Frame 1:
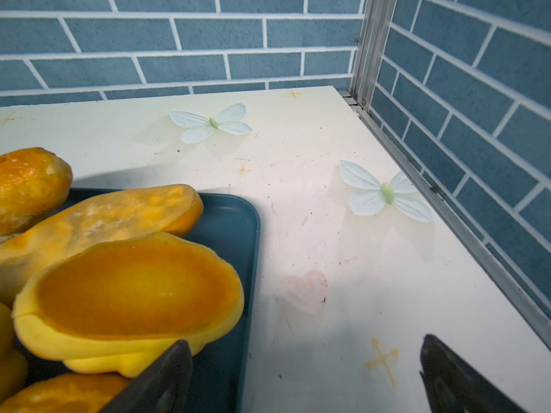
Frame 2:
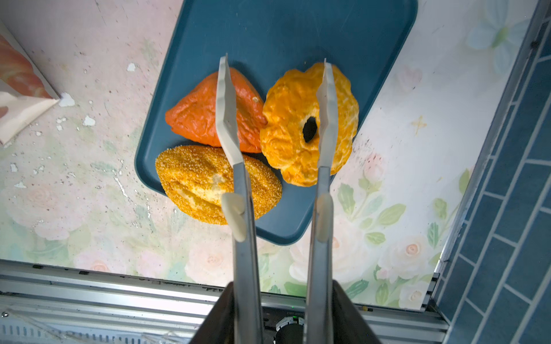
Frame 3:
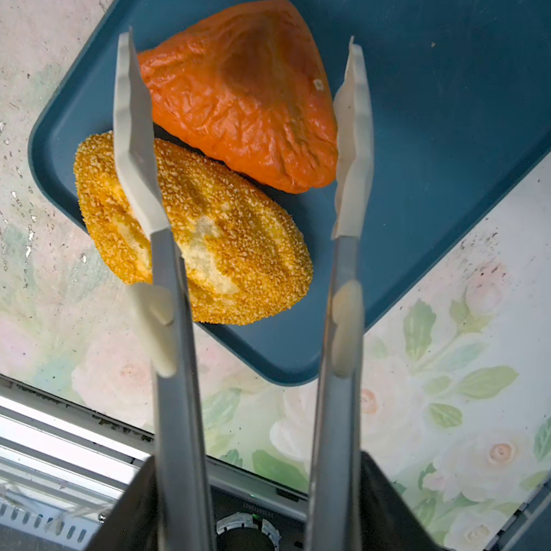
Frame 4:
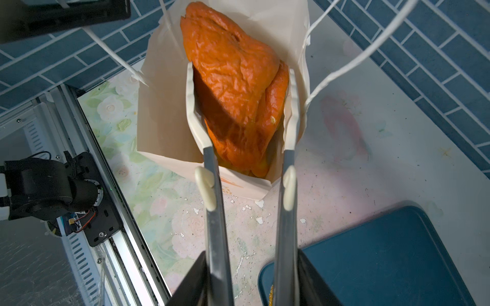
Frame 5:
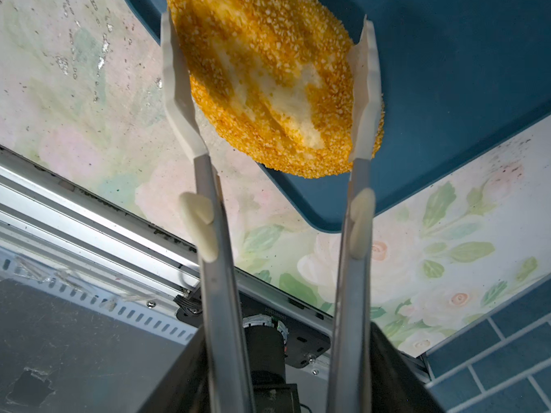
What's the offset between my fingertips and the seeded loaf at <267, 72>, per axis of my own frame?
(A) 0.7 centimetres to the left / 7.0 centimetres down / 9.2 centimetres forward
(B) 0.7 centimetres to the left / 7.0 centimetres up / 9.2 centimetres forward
B
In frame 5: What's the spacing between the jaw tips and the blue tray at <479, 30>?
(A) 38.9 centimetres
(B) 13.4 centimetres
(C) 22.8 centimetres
C
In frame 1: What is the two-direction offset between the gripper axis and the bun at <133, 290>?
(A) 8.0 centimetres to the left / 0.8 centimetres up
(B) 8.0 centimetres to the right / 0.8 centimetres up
A
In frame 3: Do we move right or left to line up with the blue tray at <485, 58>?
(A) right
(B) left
A
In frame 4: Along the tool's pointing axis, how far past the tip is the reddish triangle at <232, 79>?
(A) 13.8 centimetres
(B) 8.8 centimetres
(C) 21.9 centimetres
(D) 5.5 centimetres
B
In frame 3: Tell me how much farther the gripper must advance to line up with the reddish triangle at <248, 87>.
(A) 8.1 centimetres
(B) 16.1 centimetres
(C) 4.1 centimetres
B
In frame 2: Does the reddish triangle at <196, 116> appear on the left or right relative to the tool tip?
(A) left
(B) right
A
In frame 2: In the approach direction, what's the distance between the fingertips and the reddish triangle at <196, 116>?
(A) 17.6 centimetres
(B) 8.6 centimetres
A
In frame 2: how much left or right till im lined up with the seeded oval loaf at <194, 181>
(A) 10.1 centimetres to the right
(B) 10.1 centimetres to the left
B
